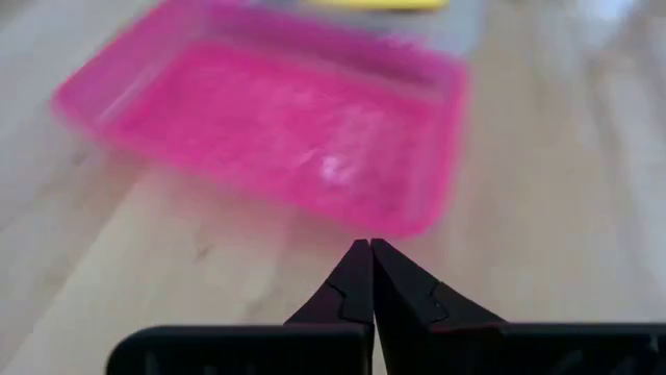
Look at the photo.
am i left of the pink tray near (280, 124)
no
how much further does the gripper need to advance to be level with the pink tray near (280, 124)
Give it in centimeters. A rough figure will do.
around 15 centimeters
